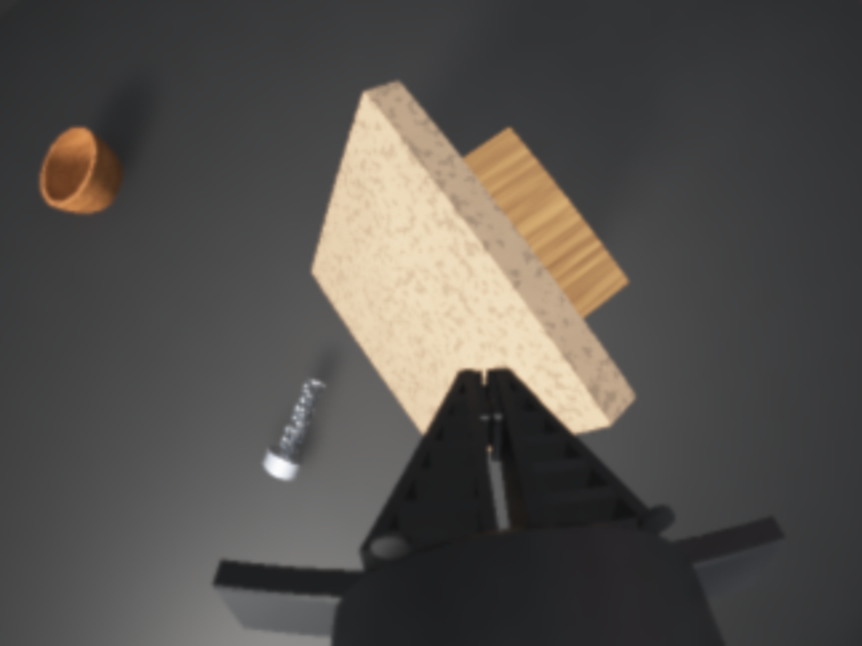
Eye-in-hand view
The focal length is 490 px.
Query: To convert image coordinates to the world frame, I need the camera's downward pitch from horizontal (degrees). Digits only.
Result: 85
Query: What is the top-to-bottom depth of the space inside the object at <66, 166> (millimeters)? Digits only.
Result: 41
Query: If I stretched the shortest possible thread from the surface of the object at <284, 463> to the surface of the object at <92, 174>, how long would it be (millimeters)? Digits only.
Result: 211
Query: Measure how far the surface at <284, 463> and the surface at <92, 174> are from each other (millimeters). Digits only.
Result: 239
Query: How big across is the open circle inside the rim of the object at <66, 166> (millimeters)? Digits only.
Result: 55
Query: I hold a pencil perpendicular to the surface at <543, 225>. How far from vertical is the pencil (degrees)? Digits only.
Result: 0
